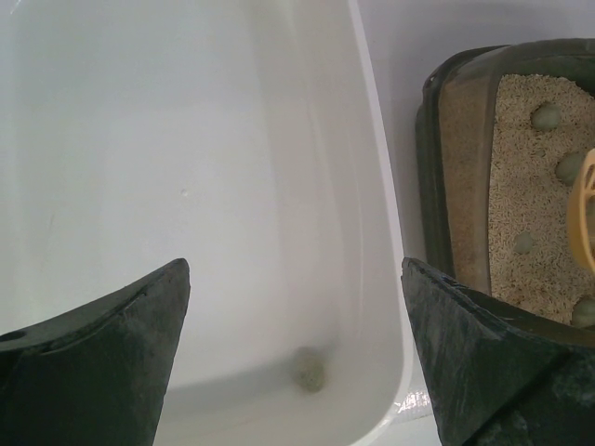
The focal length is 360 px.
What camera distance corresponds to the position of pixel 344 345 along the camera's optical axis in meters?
0.36

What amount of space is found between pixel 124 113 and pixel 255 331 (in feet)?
0.78

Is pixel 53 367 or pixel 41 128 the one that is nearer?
pixel 53 367

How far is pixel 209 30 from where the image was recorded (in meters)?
0.35

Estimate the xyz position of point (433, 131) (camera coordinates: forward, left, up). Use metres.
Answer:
(0.334, -0.124, 0.085)

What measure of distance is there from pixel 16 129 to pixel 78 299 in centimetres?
15.9

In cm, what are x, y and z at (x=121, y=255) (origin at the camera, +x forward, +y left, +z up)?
(32.6, 16.2, -2.9)

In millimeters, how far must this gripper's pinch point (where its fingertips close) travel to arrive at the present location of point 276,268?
208

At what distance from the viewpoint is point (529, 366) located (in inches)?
2.64

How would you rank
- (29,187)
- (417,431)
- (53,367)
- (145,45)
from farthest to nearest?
(417,431) > (145,45) > (29,187) > (53,367)

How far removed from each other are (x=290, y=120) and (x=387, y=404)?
0.892 feet

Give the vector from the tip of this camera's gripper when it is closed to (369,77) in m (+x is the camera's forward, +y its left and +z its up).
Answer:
(0.142, -0.058, 0.137)

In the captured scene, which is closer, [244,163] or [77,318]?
[77,318]

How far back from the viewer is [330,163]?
1.195 feet

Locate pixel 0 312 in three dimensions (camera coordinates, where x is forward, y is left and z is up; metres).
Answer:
(0.290, 0.243, -0.072)

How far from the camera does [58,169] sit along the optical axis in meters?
0.32

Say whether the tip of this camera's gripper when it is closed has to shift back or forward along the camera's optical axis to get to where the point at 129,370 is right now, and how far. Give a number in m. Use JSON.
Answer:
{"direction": "back", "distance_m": 0.051}

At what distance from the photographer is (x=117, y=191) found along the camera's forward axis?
328mm

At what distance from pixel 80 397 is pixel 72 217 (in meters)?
0.29

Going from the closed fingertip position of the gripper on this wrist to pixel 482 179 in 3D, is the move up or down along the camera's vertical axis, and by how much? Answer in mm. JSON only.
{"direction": "up", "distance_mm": 55}

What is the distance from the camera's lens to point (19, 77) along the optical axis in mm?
317

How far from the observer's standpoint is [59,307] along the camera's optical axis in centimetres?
31.3

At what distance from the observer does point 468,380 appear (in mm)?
92

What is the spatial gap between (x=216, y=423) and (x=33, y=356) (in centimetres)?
30.9

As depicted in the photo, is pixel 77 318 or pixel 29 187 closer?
pixel 77 318

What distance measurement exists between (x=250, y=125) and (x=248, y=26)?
10.3 cm

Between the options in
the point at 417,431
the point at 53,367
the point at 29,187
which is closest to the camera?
the point at 53,367
